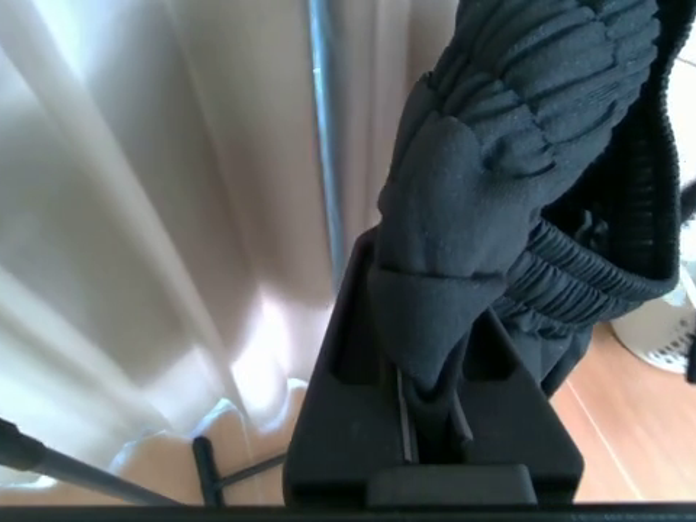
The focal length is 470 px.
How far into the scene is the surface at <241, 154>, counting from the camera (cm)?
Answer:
roughly 56.6 cm
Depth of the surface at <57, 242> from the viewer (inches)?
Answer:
roughly 22.0 in
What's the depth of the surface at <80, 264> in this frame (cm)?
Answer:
roughly 60.4 cm
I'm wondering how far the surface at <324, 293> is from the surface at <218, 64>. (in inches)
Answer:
roughly 17.4 in
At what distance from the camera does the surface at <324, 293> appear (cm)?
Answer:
roughly 81.3 cm
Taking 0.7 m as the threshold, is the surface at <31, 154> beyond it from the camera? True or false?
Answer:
false
